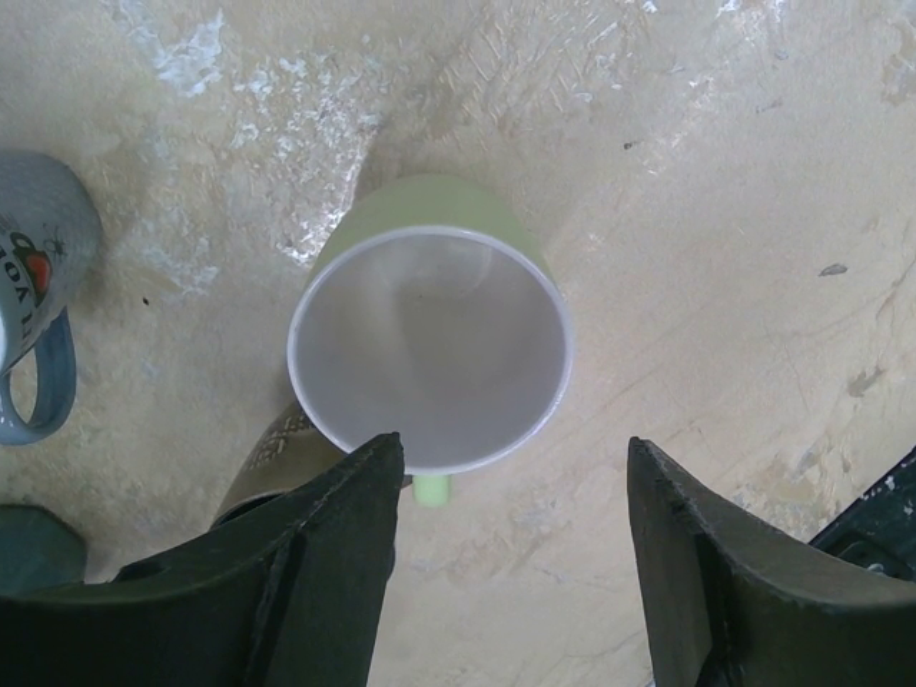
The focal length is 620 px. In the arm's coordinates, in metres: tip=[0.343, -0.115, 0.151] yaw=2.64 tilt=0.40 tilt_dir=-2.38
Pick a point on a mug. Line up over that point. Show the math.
Mug: at (13, 213)
Spot straight below the gripper: (488, 268)
Gap right in the image ≈ -0.139 m
Gap up in the image ≈ 0.042 m
Image right, in the arm's axes = (cos(yaw), sin(yaw)) = (cos(2.64), sin(2.64)) = (-0.877, 0.481)
Image up, in the arm's axes = (-sin(yaw), cos(yaw)) = (-0.481, -0.877)
Move = gap right × image right + gap up × image up = -0.139 × (-0.877, 0.481) + 0.042 × (-0.481, -0.877) = (0.102, -0.104) m
New position = tip + move = (0.343, -0.115) + (0.102, -0.104) = (0.445, -0.219) m
Distance to move = √(0.102² + (-0.104)²) = 0.146 m
Lined up before the move (within 0.02 m)? 0.146 ≥ 0.02, so no
